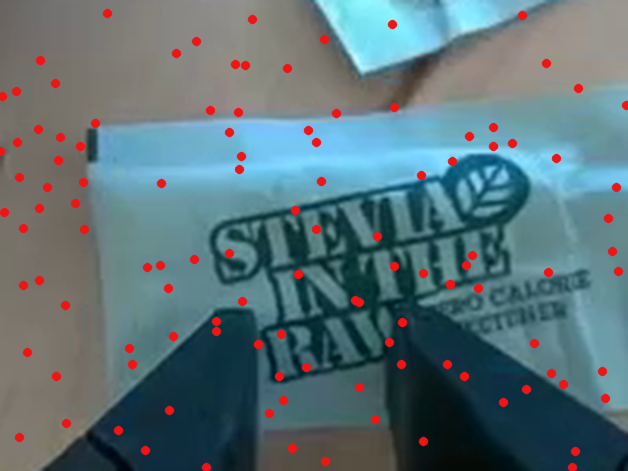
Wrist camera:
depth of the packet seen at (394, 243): 11 cm
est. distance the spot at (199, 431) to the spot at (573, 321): 5 cm
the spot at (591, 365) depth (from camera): 11 cm
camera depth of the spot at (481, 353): 9 cm
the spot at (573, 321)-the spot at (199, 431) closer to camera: the spot at (199, 431)
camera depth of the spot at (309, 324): 11 cm
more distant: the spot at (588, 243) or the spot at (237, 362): the spot at (588, 243)
